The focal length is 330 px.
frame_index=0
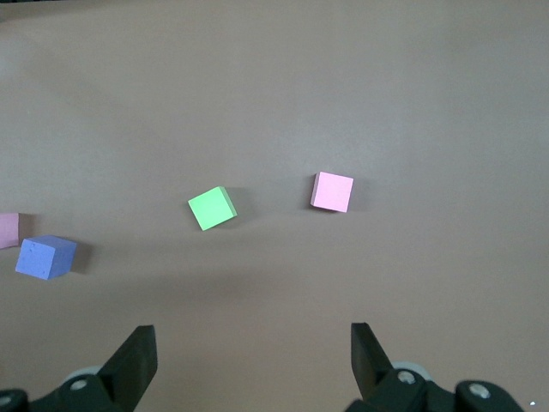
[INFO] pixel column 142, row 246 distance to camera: 640 mm
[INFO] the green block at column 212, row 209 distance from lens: 578 mm
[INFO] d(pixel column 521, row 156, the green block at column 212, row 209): 579 mm
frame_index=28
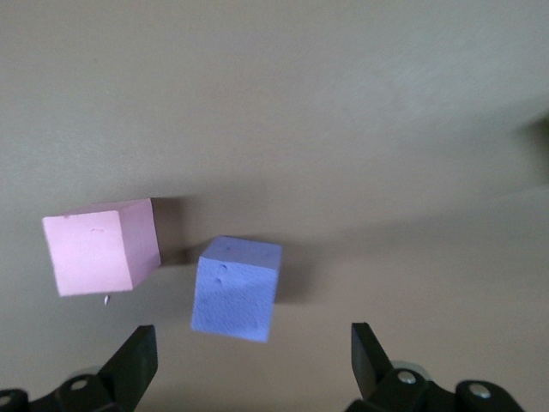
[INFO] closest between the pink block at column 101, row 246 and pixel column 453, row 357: The pink block at column 101, row 246
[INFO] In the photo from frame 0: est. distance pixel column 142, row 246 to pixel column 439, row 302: 584 mm
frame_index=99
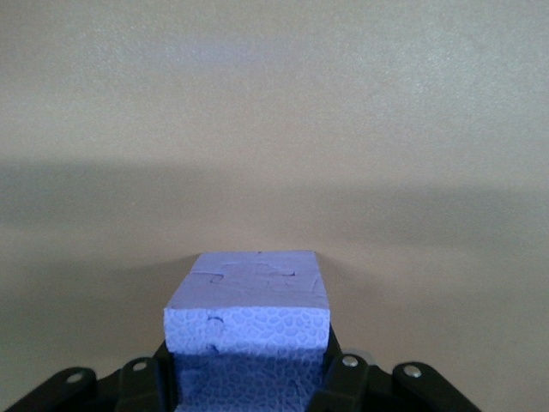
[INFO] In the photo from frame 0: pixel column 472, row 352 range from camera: 643 mm
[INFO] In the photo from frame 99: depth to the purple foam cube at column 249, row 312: 120 mm
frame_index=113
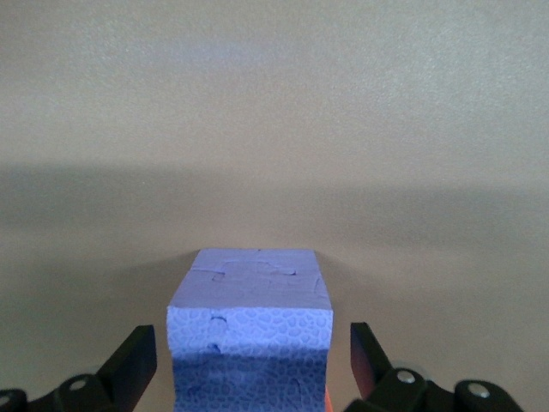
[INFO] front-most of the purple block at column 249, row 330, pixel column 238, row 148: The purple block at column 249, row 330
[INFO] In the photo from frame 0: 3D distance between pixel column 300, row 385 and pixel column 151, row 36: 728 mm
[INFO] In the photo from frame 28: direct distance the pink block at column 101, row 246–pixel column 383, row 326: 253 mm
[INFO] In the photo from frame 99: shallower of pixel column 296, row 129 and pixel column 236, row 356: Pixel column 236, row 356
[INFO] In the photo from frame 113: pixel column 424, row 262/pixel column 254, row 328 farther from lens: Pixel column 424, row 262
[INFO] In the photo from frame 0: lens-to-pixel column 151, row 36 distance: 611 mm
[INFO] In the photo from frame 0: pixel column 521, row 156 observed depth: 615 mm
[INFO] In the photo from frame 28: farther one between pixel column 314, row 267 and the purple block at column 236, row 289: Pixel column 314, row 267
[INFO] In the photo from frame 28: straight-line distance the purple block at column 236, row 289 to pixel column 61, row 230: 137 mm
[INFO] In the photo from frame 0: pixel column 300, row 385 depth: 654 mm
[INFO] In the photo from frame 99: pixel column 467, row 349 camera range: 192 mm
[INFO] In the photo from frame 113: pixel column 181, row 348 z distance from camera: 123 mm
